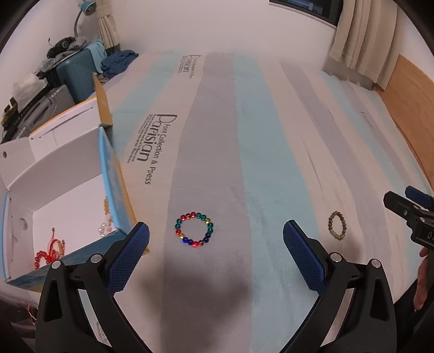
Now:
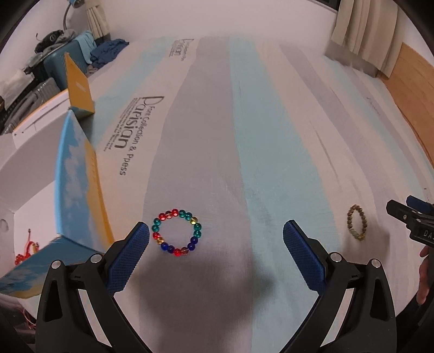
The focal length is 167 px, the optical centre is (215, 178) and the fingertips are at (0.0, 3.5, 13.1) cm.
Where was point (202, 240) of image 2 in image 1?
[213, 235]
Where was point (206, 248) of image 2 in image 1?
[216, 242]
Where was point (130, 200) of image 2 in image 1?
[155, 205]
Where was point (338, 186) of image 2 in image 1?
[322, 195]
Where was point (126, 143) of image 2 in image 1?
[148, 157]
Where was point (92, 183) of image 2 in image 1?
[123, 190]
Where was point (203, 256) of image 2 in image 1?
[214, 248]
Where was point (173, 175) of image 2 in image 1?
[190, 185]
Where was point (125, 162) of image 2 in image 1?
[149, 174]
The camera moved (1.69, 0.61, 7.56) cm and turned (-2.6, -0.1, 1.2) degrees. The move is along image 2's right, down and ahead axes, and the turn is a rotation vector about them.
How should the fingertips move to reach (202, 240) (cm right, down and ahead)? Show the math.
In image 1: (213, 235)
Lens distortion: small
Without the rotation = (213, 235) rotated by (2.6, 0.1, -1.2) degrees = (214, 227)
Shift in y = 227 - 240 = -13 px
Pixels from centre = 227 - 178 = 49 px
Depth = (focal length · move down - pixels from centre · move ahead) / shift = (167 · 0.61 - 49 · 7.56) / (-13) = (101.87 - 370.44) / (-13) = -268.57 / (-13) = 20.7 cm
Right of the camera ≈ -1.7 cm
Down from the camera ≈ 8.0 cm
From the fingertips = (right, down, depth) - fingertips = (-1.7, 8.0, 20.7) - (0.0, 3.5, 13.1) = (-1.7, 4.5, 7.6) cm
Between the fingers? no
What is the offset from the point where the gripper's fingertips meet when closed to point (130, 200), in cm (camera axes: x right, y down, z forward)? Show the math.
In image 1: (155, 205)
Lens distortion: too large to triangulate
Depth ≈ 22.8 cm
Right of the camera ≈ -12.9 cm
Down from the camera ≈ 3.3 cm
From the fingertips = (right, down, depth) - fingertips = (-12.9, 3.3, 22.8) - (0.0, 3.5, 13.1) = (-12.9, -0.2, 9.7) cm
Between the fingers? no
